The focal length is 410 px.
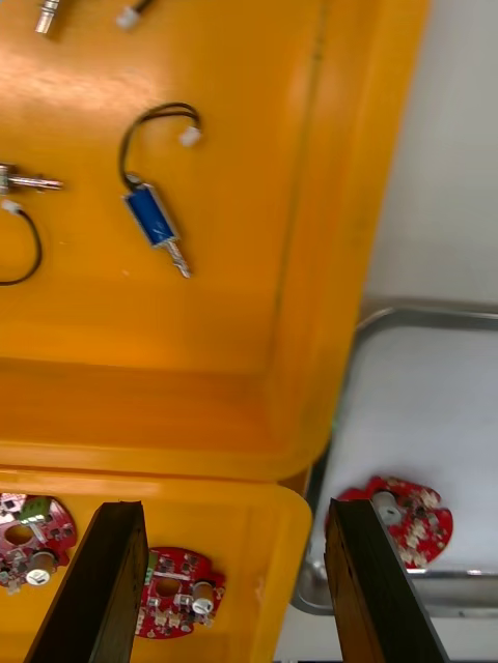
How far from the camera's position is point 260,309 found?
0.772 ft

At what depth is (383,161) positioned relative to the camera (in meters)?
0.144

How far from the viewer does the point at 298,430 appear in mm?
190

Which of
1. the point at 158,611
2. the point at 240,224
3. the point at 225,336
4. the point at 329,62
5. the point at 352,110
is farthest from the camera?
the point at 158,611

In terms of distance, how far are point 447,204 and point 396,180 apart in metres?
0.032

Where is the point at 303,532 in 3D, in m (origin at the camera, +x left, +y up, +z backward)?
(-0.035, -0.114, -0.219)

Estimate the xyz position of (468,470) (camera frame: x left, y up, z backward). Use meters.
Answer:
(-0.166, -0.108, -0.292)

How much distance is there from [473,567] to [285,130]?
1.217 ft

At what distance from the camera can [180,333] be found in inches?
9.42

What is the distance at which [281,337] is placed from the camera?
0.755 ft

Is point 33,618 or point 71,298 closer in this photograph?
point 71,298

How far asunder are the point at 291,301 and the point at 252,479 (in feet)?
0.303

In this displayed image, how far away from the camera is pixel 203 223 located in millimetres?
214

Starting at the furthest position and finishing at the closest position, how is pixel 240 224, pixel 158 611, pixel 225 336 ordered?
pixel 158 611
pixel 225 336
pixel 240 224

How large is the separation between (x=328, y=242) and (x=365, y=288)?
0.084 m

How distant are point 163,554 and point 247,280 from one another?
22.6cm

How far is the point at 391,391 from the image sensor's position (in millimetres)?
261

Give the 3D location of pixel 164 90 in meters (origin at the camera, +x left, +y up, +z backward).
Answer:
(0.035, 0.108, -0.189)

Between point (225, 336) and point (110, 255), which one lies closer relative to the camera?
point (110, 255)

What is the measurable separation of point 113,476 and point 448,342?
0.680 ft

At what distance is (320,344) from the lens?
6.77 inches

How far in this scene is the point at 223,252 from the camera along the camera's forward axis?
0.724 feet

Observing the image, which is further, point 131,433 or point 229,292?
point 229,292
